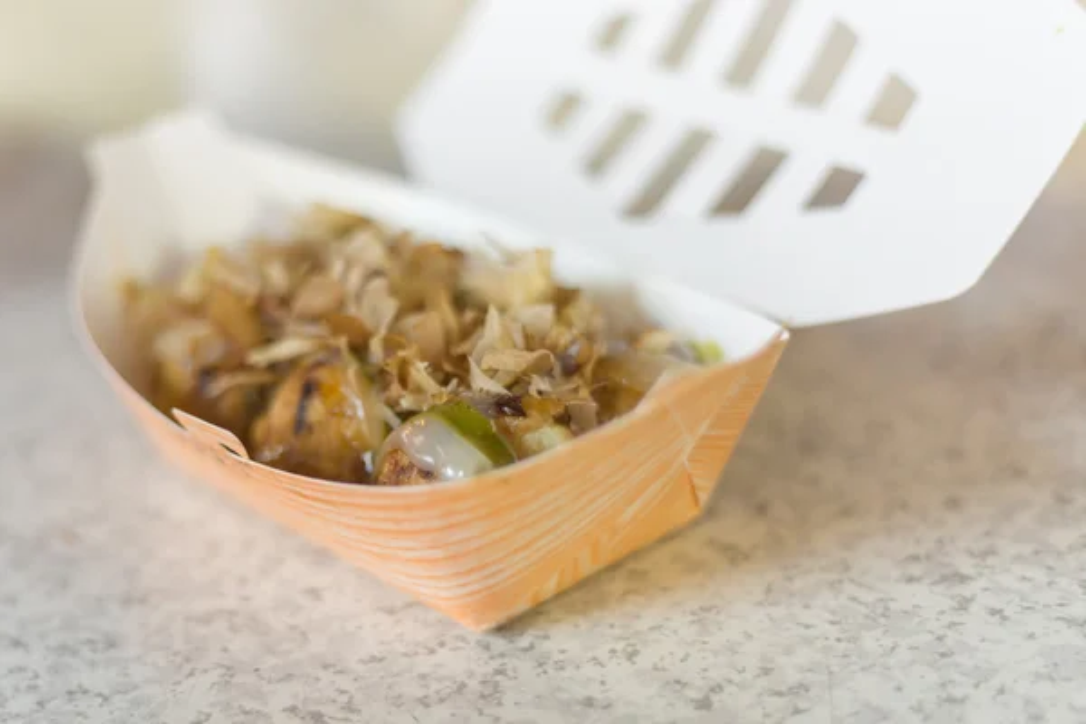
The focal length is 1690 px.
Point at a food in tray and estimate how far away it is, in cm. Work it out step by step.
Pixel: (391, 352)
Endpoints: (136, 335), (717, 357)
Span in pixels = √((717 − 136)² + (357 − 335)²) = 581 px
True span ≈ 13.6 cm
Depth = focal length × true span ÷ span in pixels = 1690 × 13.6 ÷ 581 = 39.6 cm
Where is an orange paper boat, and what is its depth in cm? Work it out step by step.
Pixel: (424, 522)
Endpoints: (87, 218), (685, 522)
Span in pixels = √((685 − 87)² + (522 − 218)²) = 671 px
True span ≈ 14.3 cm
Depth = focal length × true span ÷ span in pixels = 1690 × 14.3 ÷ 671 = 36.0 cm
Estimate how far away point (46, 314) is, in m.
0.52
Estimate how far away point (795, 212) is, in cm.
41.2
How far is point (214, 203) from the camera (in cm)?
48.1
